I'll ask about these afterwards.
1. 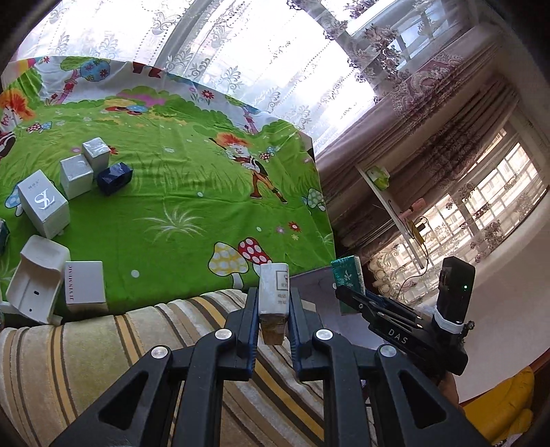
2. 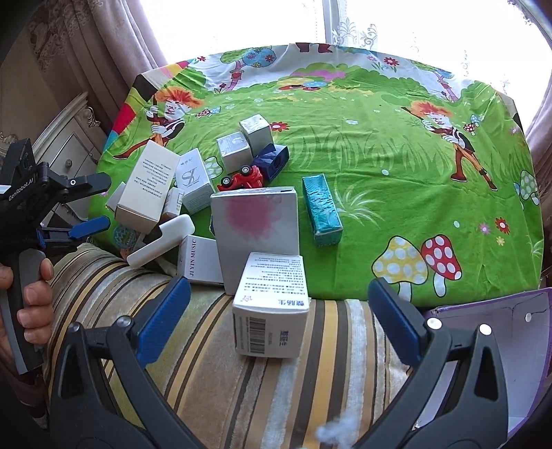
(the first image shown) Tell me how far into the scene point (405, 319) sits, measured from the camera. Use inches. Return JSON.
{"result_in": 6.6}

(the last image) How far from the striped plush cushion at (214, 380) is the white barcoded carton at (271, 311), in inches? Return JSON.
{"result_in": 2.5}

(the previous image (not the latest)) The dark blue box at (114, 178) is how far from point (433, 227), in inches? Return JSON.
{"result_in": 76.2}

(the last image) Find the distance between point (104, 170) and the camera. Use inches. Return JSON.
{"result_in": 11.8}

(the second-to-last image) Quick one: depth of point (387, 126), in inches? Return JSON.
{"result_in": 33.3}

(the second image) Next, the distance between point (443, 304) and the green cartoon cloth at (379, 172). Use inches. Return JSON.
{"result_in": 7.2}

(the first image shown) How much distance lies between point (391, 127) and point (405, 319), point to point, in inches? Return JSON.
{"result_in": 41.9}

